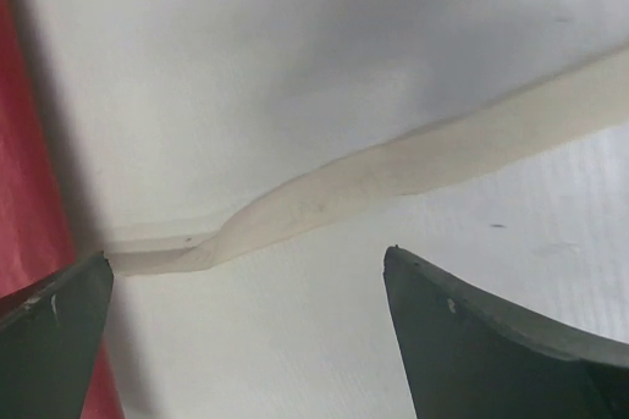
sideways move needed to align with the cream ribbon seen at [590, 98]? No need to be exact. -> Roughly 0.12m to the right.
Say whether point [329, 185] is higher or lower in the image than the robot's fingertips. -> Point [329, 185] is higher in the image.
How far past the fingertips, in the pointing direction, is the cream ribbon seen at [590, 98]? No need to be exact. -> Approximately 0.05m.
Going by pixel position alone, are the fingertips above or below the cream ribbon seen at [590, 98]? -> In the picture, the fingertips are below the cream ribbon seen at [590, 98].
